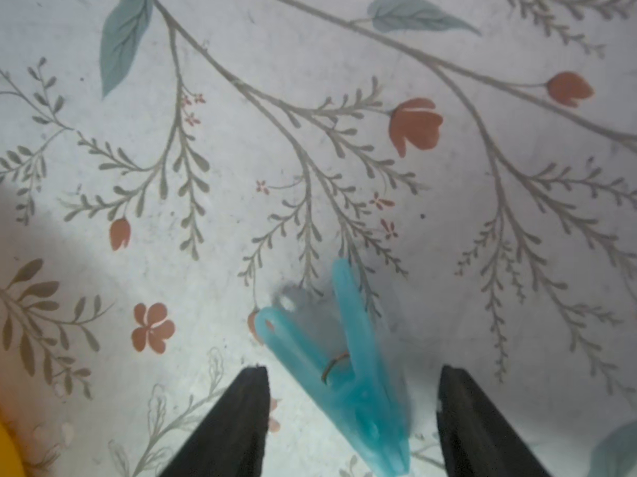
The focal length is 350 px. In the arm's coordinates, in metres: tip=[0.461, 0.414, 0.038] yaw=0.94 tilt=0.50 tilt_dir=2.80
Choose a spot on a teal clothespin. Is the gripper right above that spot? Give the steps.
Teal clothespin: at (369, 398)
Spot straight below the gripper: (357, 381)
Offset right in the image: about 0.004 m
Offset up in the image: about -0.003 m
Image right, in the arm's axes = (cos(yaw), sin(yaw)) = (cos(0.94), sin(0.94)) = (0.590, 0.808)
Image up, in the arm's axes = (-sin(yaw), cos(yaw)) = (-0.808, 0.590)
Move = offset right * image right + offset up * image up = 0.004 * (0.590, 0.808) + (-0.003) * (-0.808, 0.590) = (0.005, 0.001) m
New position = tip + move = (0.461, 0.414) + (0.005, 0.001) = (0.466, 0.415) m
Length of the move = sqrt(0.005^2 + 0.001^2) = 0.005 m
Lined up (within 0.02 m)? 0.005 < 0.02, so yes
